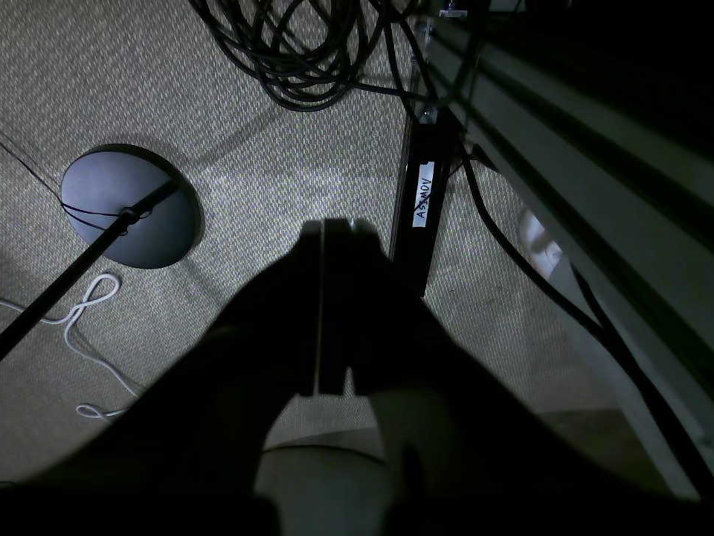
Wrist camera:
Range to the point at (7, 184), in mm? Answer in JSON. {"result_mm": 397}
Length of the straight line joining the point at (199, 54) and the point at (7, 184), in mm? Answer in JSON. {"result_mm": 258}
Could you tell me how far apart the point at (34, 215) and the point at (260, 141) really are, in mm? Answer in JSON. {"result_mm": 270}
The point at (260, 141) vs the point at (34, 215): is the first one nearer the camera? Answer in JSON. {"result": true}
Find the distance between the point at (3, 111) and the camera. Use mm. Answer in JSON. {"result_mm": 358}
